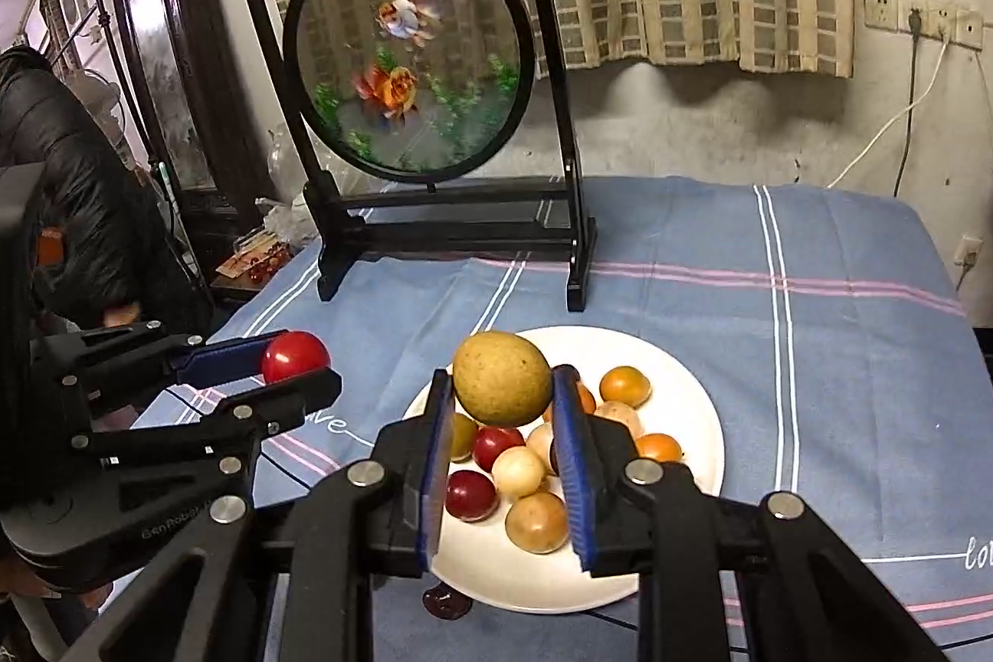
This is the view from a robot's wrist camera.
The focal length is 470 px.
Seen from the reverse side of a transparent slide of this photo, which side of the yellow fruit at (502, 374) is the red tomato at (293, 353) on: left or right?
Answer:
right
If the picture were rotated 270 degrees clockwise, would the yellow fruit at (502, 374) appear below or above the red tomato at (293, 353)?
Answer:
above
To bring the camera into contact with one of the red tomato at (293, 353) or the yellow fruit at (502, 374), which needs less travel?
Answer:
the yellow fruit
